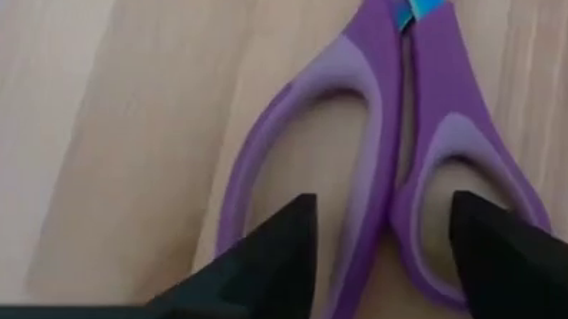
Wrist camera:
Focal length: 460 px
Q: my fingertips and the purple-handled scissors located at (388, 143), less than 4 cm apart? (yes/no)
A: yes
